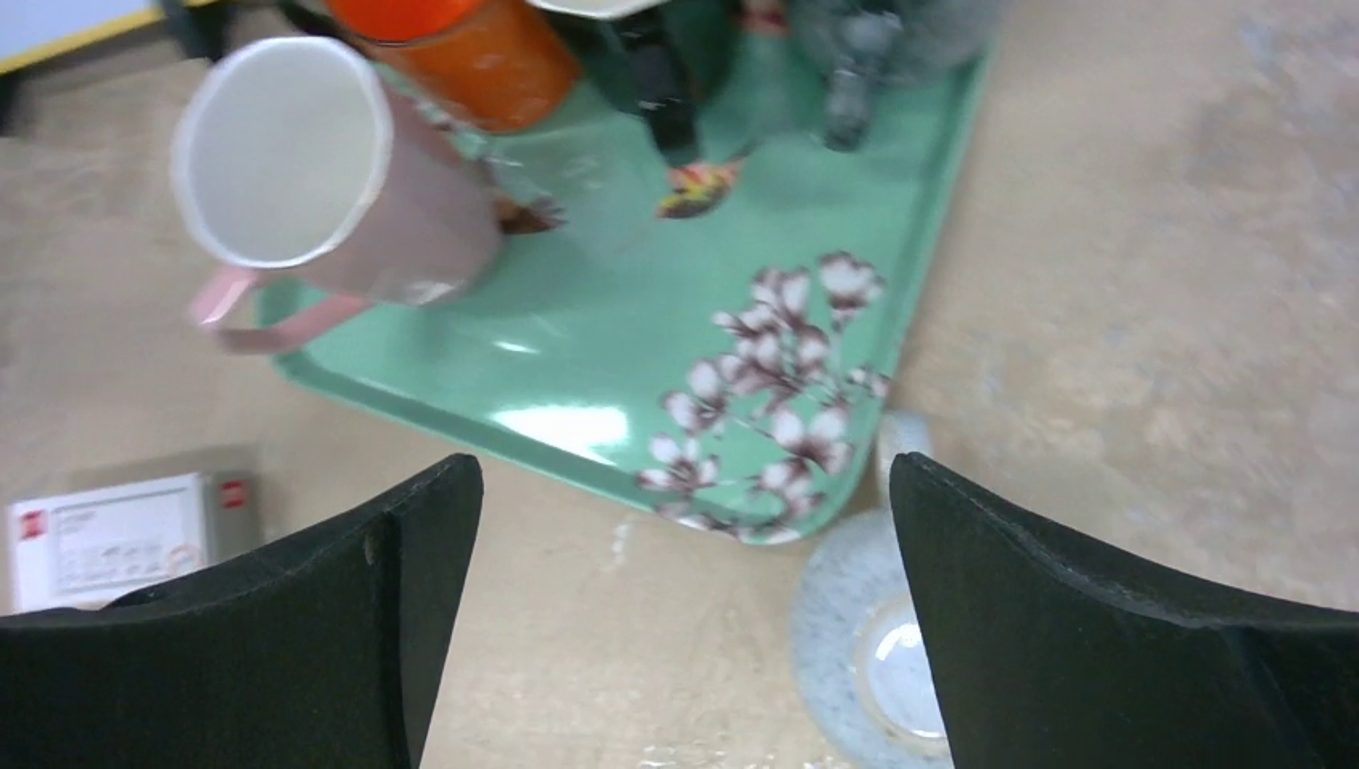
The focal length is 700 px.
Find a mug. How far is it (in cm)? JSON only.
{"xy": [332, 199], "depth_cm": 26.0}
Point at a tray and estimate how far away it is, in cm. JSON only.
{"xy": [657, 361], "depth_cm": 32.4}
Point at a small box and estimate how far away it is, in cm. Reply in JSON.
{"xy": [111, 540], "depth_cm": 33.1}
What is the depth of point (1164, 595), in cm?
7.4
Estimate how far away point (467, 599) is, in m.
0.335
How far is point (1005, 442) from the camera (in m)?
0.299
